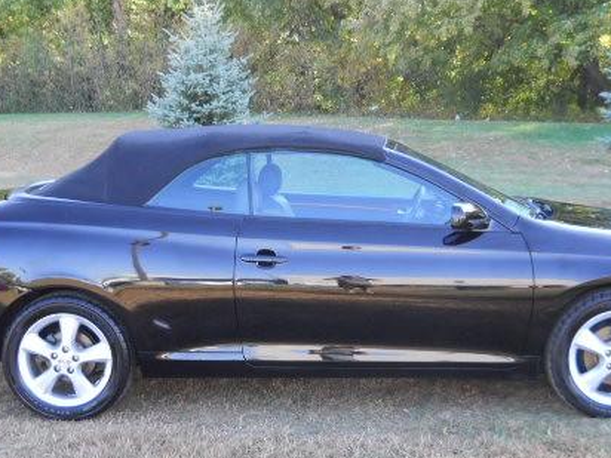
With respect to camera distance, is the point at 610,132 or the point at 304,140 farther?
the point at 610,132

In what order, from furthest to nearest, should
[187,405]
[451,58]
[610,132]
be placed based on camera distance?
1. [451,58]
2. [610,132]
3. [187,405]

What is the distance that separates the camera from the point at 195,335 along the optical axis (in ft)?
16.3

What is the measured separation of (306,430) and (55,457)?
3.83 feet

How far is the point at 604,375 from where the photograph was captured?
4872 millimetres

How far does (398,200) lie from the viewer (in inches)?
199

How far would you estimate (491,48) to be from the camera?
3011cm

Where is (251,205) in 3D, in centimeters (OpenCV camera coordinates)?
(-27, -12, 506)

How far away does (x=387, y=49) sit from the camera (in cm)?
2760

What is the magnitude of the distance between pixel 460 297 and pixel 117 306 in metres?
1.67

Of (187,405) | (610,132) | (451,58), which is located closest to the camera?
(187,405)

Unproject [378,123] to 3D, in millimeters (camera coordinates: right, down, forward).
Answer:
(1913, -2737, 26526)

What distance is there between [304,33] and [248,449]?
98.1 ft

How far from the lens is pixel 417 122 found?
87.8 feet

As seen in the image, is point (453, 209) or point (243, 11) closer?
point (453, 209)

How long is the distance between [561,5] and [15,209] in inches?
958

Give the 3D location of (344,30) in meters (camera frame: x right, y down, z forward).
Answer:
(1.21, -6.11, 31.52)

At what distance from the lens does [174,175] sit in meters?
5.15

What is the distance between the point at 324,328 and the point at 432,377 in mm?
606

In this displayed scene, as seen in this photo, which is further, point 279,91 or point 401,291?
point 279,91

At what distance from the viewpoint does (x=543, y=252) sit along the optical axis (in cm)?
488

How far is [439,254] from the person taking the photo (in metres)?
4.88

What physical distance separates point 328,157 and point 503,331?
1.22 metres
